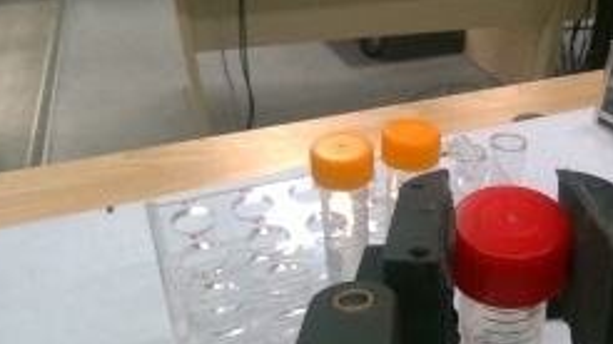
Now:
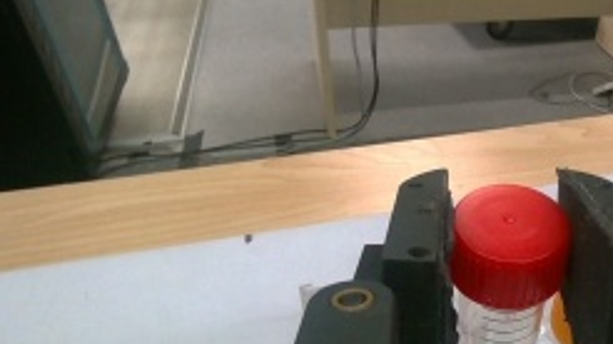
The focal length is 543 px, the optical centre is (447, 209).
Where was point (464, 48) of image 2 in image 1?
[340, 67]
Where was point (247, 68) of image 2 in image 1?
[113, 99]
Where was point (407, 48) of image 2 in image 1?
[283, 70]
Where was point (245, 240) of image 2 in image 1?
[107, 211]
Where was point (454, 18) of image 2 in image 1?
[326, 36]
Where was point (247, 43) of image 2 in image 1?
[111, 73]
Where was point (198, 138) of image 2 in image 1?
hidden
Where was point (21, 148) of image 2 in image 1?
out of view
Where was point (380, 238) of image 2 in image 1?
[233, 199]
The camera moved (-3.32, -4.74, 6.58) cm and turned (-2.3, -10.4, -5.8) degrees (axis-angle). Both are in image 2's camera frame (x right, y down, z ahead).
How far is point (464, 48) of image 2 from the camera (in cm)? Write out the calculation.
Match in image 1: (340, 67)
Lens distortion: small
Corrected for the turn = (340, 67) rotated by (2.3, 10.4, 5.8) degrees = (455, 41)
Parallax in x = 455 - 464 = -9 px, too small to triangulate
Depth by eye ≈ 215.5 cm
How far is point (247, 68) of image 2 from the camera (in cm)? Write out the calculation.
Match in image 1: (113, 99)
Lens distortion: small
Corrected for the turn = (113, 99) rotated by (2.3, 10.4, 5.8) degrees = (246, 60)
Parallax in y = 60 - 68 = -8 px, too small to triangulate
Depth by eye ≈ 193.6 cm
